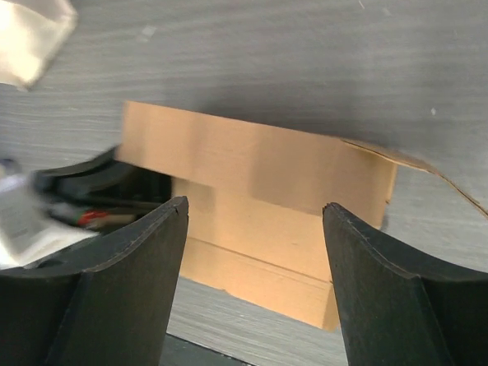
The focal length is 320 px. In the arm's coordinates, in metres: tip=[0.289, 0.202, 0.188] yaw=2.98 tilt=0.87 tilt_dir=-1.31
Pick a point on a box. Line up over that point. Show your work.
Box: pixel (257, 183)
Going straight down, the gripper lands at: (298, 188)
Offset right in the image ≈ -0.028 m
Offset up in the image ≈ 0.003 m
Image right, in the arm's axes = (cos(yaw), sin(yaw)) = (cos(2.98), sin(2.98)) = (-0.987, 0.161)
Image up, in the arm's axes = (-sin(yaw), cos(yaw)) = (-0.161, -0.987)
Move = offset right · image right + offset up · image up = -0.028 · (-0.987, 0.161) + 0.003 · (-0.161, -0.987) = (0.027, -0.007) m
New position = tip + move = (0.289, 0.202) + (0.027, -0.007) = (0.316, 0.195) m
Length of the move = √(0.027² + (-0.007)²) = 0.028 m
Lined up before the move (within 0.02 m)? 0.028 ≥ 0.02, so no
